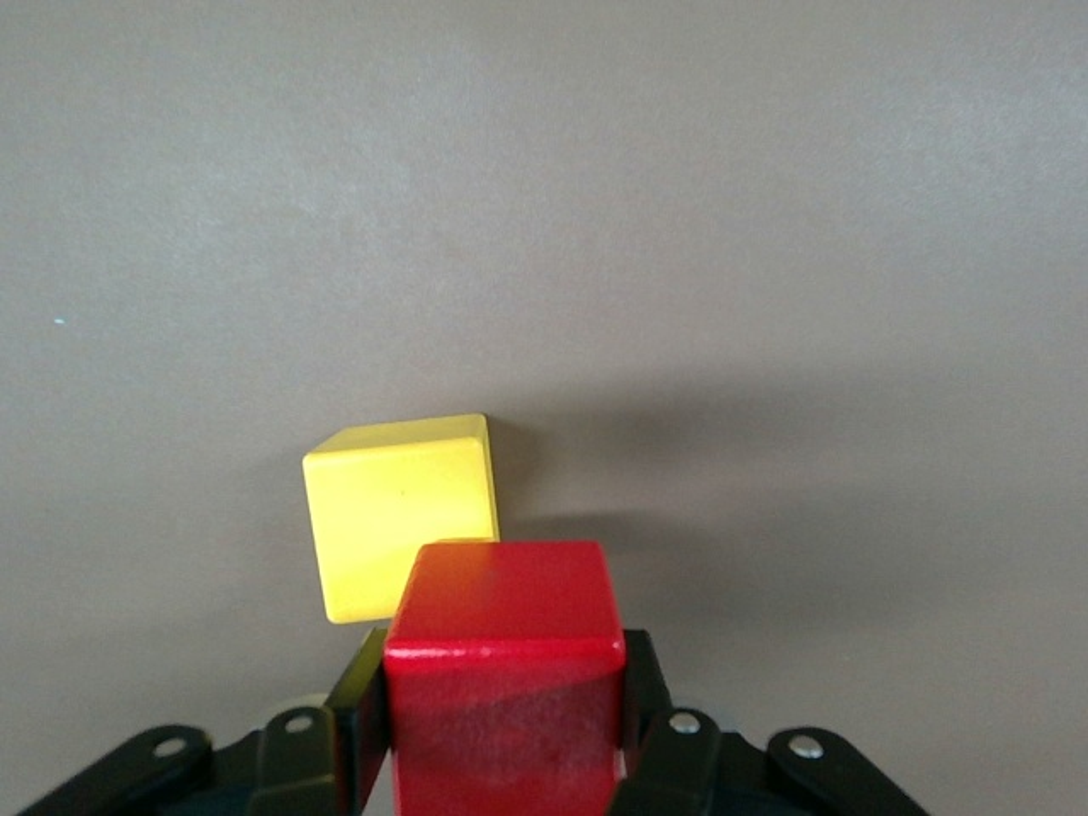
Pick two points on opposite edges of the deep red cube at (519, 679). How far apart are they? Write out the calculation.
Actual span ≈ 4.7 cm
Edge pixels: (388, 679), (621, 679)
Apparent span = 621 - 388 = 233 px
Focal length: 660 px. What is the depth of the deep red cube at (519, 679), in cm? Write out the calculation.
Depth = focal length * actual span / apparent span = 660 * 4.7 / 233 = 13.3 cm
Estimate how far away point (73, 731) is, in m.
0.236
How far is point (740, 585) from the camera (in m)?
0.245
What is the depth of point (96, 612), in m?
0.230
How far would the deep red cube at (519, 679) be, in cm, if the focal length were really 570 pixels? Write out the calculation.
Depth = focal length * actual span / apparent span = 570 * 4.7 / 233 = 11.5 cm
